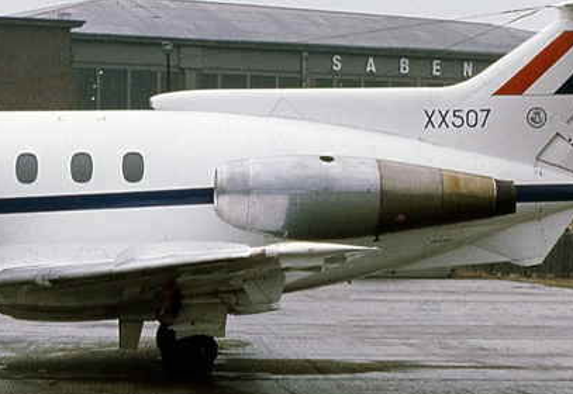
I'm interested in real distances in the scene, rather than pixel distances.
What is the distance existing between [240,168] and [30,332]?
8312mm

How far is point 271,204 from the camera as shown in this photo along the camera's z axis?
14.4 metres

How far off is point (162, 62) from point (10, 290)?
128 feet

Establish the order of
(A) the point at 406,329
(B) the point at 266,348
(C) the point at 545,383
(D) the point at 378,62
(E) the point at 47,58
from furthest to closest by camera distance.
(D) the point at 378,62, (E) the point at 47,58, (A) the point at 406,329, (B) the point at 266,348, (C) the point at 545,383

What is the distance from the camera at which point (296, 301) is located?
30091 mm

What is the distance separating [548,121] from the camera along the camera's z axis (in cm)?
1602

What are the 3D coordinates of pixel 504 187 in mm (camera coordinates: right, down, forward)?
(2558, -108, 15517)

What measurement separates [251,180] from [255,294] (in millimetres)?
1350

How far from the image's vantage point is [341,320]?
83.2ft

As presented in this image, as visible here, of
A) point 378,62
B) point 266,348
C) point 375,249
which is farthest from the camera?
point 378,62

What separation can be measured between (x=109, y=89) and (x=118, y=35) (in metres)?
2.43

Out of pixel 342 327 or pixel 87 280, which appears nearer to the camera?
pixel 87 280

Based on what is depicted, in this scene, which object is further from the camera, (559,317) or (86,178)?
(559,317)

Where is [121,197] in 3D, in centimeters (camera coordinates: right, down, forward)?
(-194, 1, 1494)

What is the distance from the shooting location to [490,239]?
1598 cm

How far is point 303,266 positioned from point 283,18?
160 ft

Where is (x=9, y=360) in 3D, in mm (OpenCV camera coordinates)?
(-3730, 2218, 16933)

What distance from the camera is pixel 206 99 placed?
653 inches

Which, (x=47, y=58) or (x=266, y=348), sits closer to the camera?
(x=266, y=348)

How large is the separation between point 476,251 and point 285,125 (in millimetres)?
2803

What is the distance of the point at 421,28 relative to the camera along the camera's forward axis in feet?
213

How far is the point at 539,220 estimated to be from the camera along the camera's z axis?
16.0 metres

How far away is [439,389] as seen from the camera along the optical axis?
15074 mm
